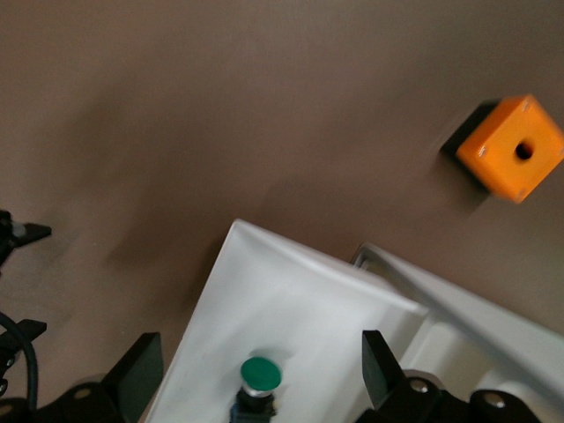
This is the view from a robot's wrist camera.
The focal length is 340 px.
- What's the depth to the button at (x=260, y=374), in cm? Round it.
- 30 cm.
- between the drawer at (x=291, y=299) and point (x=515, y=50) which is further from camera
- Point (x=515, y=50).
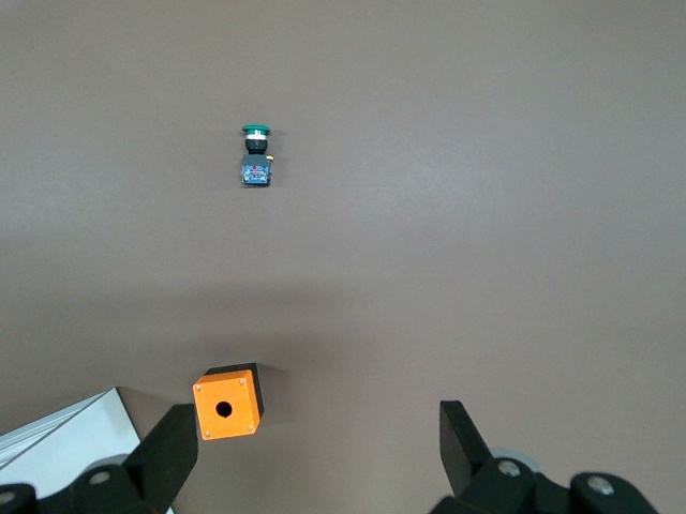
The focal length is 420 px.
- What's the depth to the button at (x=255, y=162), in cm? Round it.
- 55 cm.
